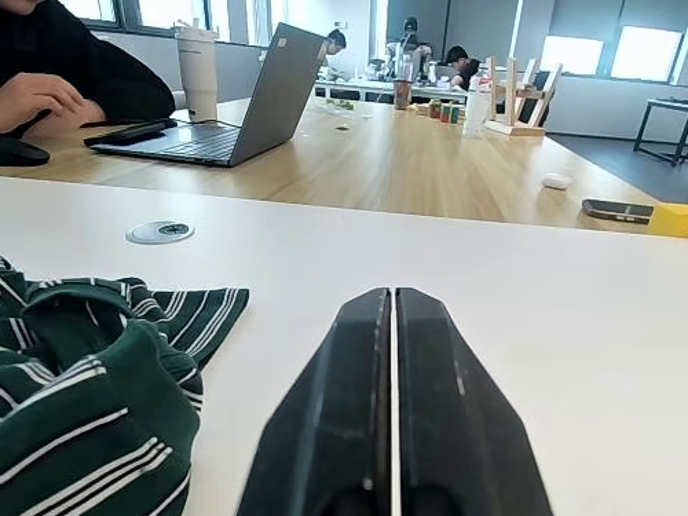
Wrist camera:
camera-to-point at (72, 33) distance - 908 mm
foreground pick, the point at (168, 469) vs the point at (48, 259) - The point at (168, 469)
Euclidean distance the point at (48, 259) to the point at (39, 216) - 113 mm
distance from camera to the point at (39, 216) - 457 mm
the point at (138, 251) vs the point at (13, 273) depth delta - 145 mm
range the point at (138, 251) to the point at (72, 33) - 756 mm
